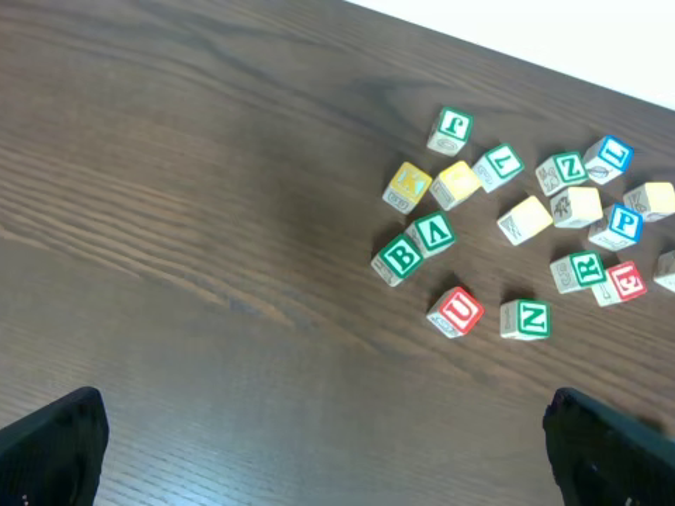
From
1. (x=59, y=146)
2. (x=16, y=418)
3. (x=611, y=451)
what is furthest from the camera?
(x=59, y=146)

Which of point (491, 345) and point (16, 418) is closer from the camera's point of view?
point (16, 418)

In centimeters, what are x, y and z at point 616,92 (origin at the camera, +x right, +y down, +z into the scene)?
(30.8, -17.8, 51.1)

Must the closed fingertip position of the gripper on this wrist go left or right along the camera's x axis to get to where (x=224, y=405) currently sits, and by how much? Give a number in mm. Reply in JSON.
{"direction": "left", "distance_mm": 87}

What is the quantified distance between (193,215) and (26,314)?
0.156 metres

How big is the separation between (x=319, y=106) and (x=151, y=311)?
0.821ft

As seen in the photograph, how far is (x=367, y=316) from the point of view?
15.77 inches

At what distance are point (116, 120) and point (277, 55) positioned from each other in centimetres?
17.1

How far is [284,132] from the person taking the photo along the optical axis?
0.439m

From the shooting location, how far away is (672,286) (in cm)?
44.4

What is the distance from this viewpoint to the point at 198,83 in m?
0.441

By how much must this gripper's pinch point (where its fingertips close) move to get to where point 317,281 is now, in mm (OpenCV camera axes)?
(-14, -8, 307)

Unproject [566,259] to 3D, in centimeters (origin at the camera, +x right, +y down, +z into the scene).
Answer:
(20.5, 0.6, 41.6)

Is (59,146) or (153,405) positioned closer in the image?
(153,405)

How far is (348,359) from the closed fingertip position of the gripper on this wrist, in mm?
298

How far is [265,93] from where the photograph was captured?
0.448 meters

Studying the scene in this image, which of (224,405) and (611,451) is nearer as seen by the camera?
(611,451)

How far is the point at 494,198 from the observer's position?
0.451 m

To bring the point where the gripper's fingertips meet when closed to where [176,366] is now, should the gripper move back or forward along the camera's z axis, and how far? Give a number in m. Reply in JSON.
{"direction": "forward", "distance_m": 0.271}

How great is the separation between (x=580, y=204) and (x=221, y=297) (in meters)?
0.335

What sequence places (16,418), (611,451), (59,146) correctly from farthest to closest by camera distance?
(59,146) → (16,418) → (611,451)

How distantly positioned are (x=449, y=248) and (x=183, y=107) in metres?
0.285

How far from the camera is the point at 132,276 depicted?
14.99 inches

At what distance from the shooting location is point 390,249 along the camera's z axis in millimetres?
388

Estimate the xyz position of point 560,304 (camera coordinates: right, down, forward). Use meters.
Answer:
(0.207, 0.048, 0.430)

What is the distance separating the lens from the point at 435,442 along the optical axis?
0.379 meters

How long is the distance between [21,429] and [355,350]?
0.330m
